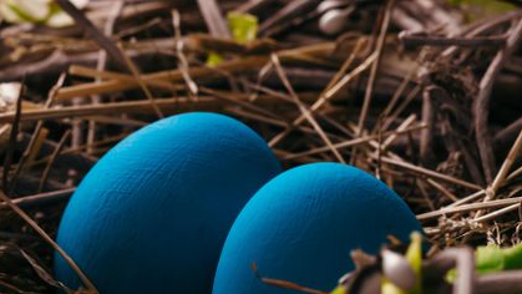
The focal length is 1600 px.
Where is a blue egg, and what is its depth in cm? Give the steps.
Position in the image: (162, 213)
Endpoints: (72, 288), (242, 123)
Size in pixels = √((242 − 72)² + (288 − 123)²) = 237 px
Actual size ≈ 5.7 cm
Depth = focal length × actual size ÷ size in pixels = 1600 × 5.7 ÷ 237 = 38.5 cm
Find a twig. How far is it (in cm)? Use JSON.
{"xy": [487, 94], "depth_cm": 43.6}
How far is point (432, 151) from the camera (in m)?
0.45
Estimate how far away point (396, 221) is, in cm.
36.3
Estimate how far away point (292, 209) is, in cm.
36.3
